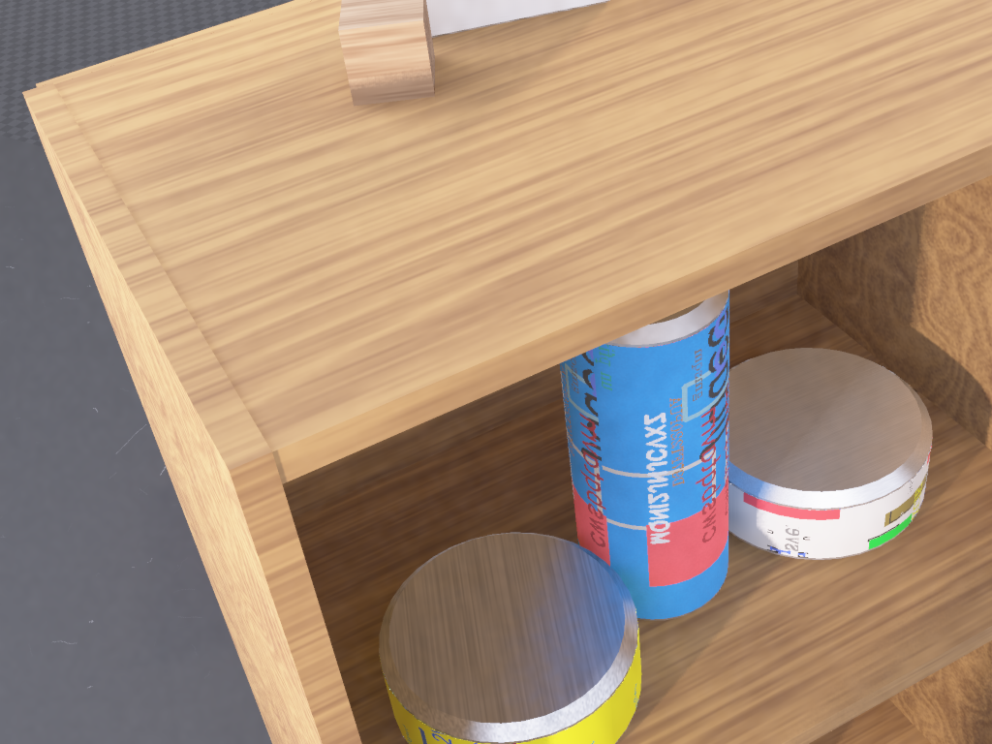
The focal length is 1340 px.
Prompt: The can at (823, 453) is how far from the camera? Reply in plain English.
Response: Along the camera's viewing axis, the can at (823, 453) is 47.5 centimetres out.

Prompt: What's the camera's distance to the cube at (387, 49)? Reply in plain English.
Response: Seen from the camera, the cube at (387, 49) lies at a depth of 34.9 centimetres.

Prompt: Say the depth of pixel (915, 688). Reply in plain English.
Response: The distance from the camera to pixel (915, 688) comes out to 64.2 centimetres.

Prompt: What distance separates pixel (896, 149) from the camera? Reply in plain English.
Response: In camera coordinates, pixel (896, 149) has a depth of 31.5 centimetres.

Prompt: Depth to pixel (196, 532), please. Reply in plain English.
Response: From the lens, pixel (196, 532) is about 47.4 centimetres away.

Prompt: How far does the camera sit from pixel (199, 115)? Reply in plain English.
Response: Pixel (199, 115) lies at roughly 36.5 centimetres from the camera.

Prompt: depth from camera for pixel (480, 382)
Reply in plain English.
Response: Pixel (480, 382) has a depth from the camera of 27.6 centimetres.

